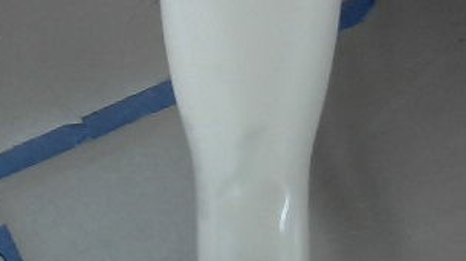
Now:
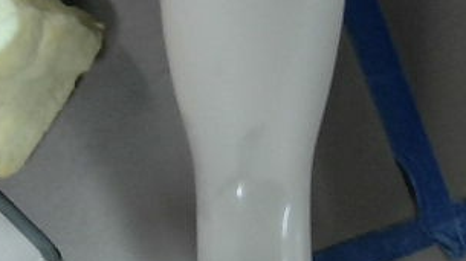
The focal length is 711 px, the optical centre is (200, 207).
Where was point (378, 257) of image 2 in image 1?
out of view
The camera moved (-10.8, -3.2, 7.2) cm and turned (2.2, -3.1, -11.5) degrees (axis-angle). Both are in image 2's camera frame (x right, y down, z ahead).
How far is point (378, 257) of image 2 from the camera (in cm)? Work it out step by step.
Same point in image 1: out of view, so can't triangulate
Estimated depth: about 20.0 cm
